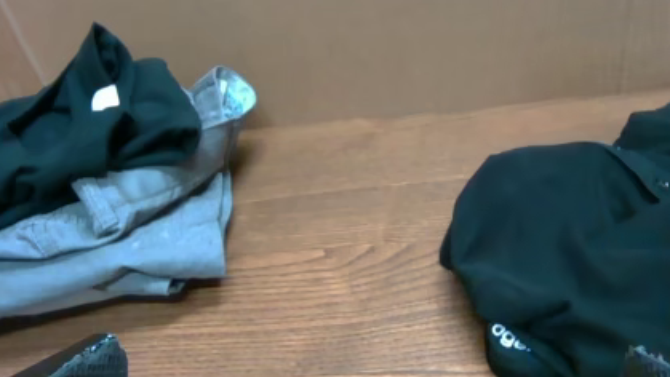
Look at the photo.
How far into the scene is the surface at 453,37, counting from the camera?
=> 55.9 cm, roughly.
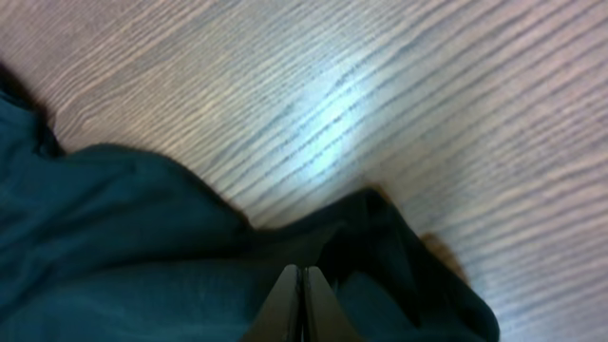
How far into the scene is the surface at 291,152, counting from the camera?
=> 21.8 cm, roughly.
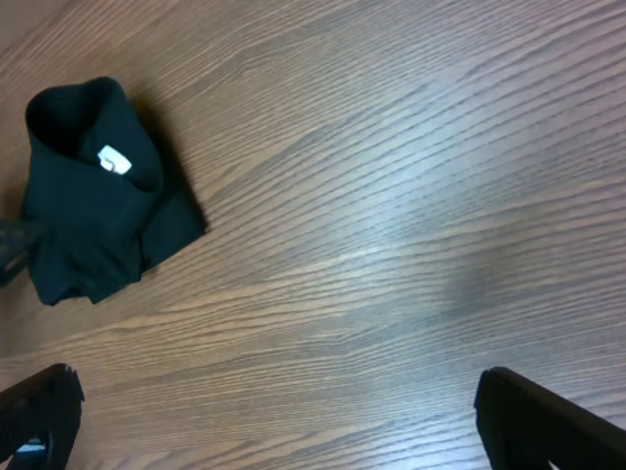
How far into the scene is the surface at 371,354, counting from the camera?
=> 40.6 cm, roughly.
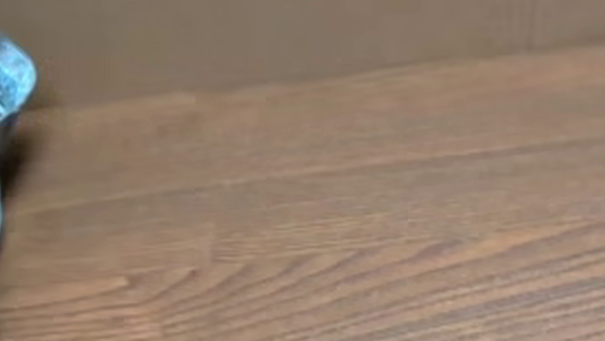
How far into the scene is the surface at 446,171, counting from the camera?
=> 47.0 cm, roughly.
